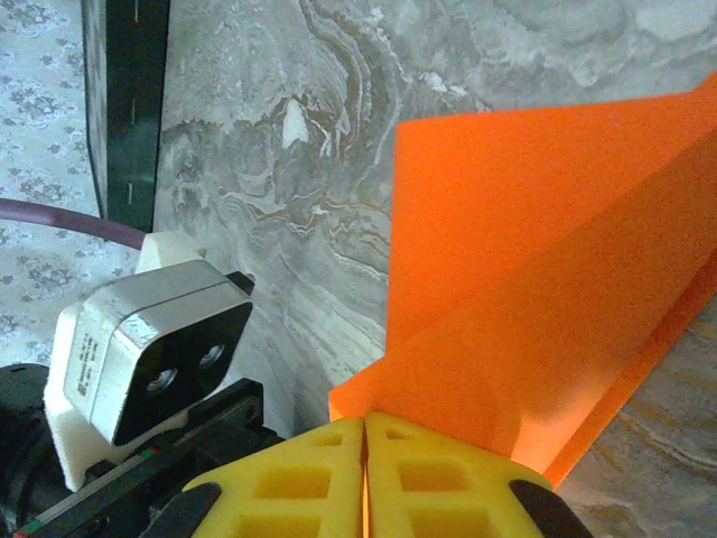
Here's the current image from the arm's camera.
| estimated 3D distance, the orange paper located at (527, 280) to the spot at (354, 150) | 8.4 cm |
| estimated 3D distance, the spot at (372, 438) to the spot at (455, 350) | 2.2 cm |
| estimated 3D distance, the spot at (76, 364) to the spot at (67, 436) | 3.1 cm |
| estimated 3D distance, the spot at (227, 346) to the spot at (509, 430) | 9.1 cm |
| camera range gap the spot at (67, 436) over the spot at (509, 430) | 5.2 cm |
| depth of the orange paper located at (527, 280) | 6.6 cm |
